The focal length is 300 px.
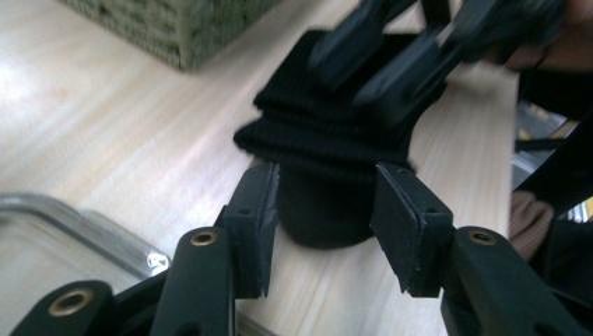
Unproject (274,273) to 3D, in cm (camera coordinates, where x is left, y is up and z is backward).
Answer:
(0.9, -4.5, -12.7)

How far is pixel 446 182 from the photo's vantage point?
17.9 cm

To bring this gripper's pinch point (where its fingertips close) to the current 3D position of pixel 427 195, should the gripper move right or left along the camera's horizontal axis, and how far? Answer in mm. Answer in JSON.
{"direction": "right", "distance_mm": 24}

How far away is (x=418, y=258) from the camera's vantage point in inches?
2.84

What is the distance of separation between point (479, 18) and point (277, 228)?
11.6 centimetres

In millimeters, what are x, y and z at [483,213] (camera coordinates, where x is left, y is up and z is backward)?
(-108, -26, -173)

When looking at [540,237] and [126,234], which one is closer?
[126,234]

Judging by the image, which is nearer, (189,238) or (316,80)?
(189,238)

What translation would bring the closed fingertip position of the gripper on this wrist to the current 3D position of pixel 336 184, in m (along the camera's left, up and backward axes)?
(-0.007, 0.000, -0.017)

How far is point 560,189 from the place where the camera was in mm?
361

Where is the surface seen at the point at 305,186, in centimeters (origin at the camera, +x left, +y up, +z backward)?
(-0.4, -0.8, -12.6)

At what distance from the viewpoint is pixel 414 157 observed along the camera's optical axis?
18.3cm

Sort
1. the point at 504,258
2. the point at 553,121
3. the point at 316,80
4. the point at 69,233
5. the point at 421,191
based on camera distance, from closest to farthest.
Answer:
the point at 504,258
the point at 421,191
the point at 69,233
the point at 316,80
the point at 553,121

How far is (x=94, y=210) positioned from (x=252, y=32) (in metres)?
0.145

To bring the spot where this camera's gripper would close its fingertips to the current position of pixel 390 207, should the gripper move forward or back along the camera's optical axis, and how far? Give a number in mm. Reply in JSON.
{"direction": "back", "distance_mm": 26}

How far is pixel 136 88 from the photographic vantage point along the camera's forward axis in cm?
15.7

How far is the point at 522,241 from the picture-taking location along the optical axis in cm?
24.3

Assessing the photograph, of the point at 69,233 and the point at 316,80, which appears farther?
the point at 316,80

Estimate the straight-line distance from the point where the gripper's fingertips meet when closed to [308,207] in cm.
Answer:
1.8

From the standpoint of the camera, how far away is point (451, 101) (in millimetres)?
221

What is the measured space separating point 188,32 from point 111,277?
116 mm

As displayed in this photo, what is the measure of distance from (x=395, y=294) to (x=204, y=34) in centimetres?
16.1

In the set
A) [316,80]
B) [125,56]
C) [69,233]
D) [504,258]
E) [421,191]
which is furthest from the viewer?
[125,56]

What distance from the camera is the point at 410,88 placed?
0.118 m

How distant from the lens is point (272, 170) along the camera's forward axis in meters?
0.095

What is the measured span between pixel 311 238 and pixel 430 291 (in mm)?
62

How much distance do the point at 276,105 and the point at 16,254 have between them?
0.114 meters
